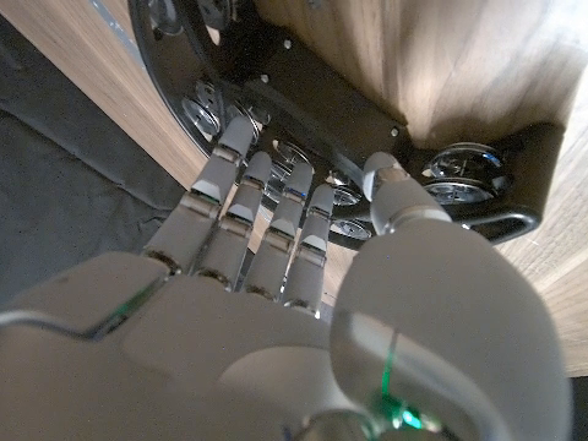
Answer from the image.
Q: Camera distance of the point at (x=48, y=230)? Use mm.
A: 449 mm
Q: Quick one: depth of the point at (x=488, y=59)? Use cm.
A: 11.9 cm
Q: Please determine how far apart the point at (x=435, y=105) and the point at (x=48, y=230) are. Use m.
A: 0.578 m
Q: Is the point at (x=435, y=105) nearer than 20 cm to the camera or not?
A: yes
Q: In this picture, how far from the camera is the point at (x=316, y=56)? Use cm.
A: 15.6 cm
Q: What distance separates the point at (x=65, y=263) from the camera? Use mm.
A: 480 mm
